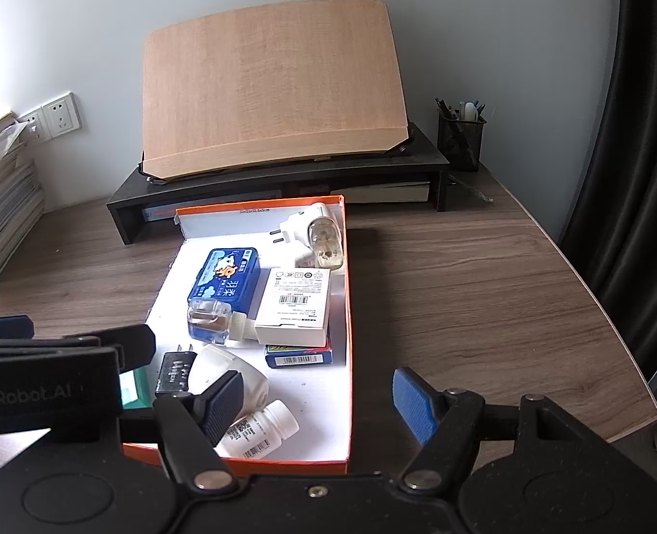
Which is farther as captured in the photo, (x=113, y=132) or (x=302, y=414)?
(x=113, y=132)

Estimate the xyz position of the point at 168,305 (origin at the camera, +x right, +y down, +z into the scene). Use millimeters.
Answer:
(-182, 42, 381)

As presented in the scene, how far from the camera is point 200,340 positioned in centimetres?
32.4

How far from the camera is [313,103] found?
46.7 centimetres

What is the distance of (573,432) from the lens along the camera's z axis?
0.065 meters

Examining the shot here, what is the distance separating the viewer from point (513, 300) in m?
0.354

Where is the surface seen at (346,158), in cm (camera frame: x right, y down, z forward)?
(2.5, -14.5, 46.7)

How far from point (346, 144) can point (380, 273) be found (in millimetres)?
182

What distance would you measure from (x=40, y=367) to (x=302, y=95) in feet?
1.585

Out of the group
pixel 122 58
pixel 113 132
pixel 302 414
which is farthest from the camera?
pixel 113 132

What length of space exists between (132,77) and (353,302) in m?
0.566

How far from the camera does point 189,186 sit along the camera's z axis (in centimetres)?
44.8

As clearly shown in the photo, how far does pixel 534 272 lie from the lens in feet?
1.267

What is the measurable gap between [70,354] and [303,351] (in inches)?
9.31

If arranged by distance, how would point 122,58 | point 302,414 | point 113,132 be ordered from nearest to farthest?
point 302,414
point 122,58
point 113,132

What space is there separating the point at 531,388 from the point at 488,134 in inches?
21.42

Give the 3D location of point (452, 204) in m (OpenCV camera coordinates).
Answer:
(0.185, -0.095, 0.512)

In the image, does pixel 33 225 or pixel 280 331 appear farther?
pixel 33 225

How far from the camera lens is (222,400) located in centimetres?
10.4

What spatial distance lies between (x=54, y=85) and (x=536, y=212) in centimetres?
110.0

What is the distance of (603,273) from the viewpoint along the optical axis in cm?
62.8

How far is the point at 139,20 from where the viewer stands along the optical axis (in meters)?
0.457

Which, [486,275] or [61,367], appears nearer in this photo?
[61,367]
